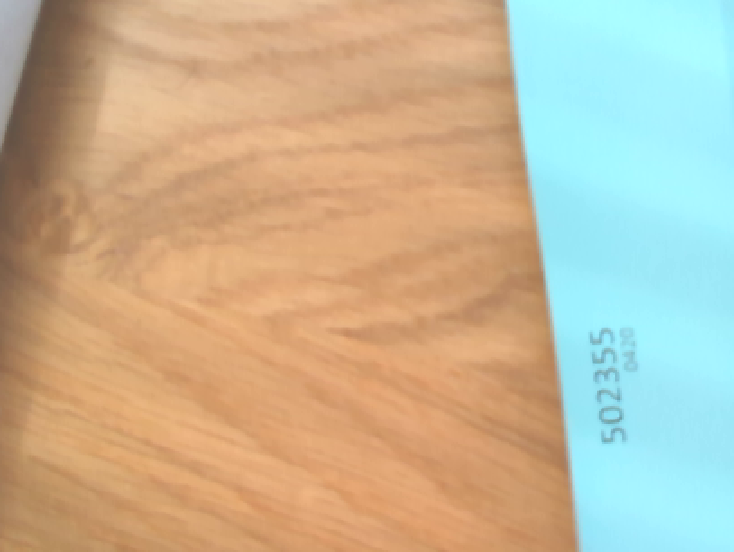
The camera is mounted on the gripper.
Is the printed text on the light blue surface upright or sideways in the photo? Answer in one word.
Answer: Sideways
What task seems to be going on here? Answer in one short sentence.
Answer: No task can be made out, as only a wooden surface and a flat light blue item are clearly in view.
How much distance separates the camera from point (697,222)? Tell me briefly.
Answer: Close to 5.7 inches.
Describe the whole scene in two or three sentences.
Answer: A blurry close-up shows a brown wooden surface with wavy grain and a knot near the left side. A flat light blue item runs along the right side, with small dark digits printed on it. A pale greyish-white edge shows in the top left corner.
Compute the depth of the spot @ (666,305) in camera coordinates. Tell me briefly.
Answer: 5.6 inches.
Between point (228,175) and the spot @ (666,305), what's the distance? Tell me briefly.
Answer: Best guess: 2.5 inches.
